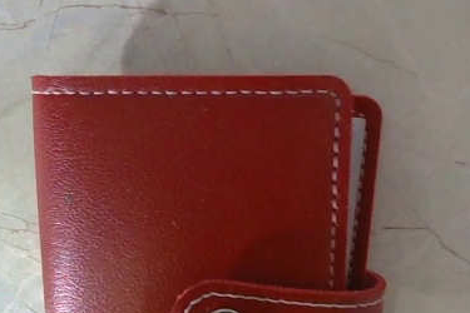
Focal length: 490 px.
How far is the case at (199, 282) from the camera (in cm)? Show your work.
Physical span ≈ 7.7 cm
Edge pixels: (44, 282), (385, 282)
Span in pixels = 385 - 44 = 341 px
Depth = focal length * physical span / span in pixels = 490 * 7.7 / 341 = 11.1 cm
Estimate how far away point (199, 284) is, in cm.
10.2
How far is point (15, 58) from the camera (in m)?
0.13
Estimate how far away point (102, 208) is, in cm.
10.6
